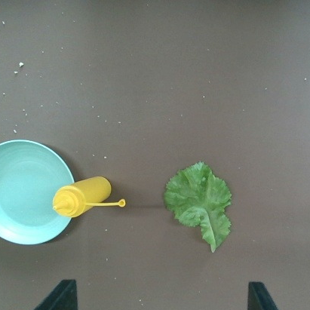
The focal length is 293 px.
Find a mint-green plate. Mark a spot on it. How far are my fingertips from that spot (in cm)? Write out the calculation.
Where the fingertips would meet: at (165, 288), depth ≈ 16.4 cm
Mint-green plate: at (10, 189), depth ≈ 56.1 cm
Forward = object depth − fingertip depth = 56.1 − 16.4 = 39.7 cm
Right of the fingertips ≈ -32.6 cm
Down from the fingertips ≈ -4.6 cm
Distance = √(forward² + right² + down²) = √(39.7² + (-32.6)² + (-4.6)²) = 51.6 cm
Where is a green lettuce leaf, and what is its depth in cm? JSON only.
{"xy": [199, 199], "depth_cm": 54.9}
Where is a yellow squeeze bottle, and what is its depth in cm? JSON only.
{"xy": [82, 196], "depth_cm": 41.4}
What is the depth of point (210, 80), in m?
0.529
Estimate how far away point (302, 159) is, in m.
0.544
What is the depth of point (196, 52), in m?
0.524
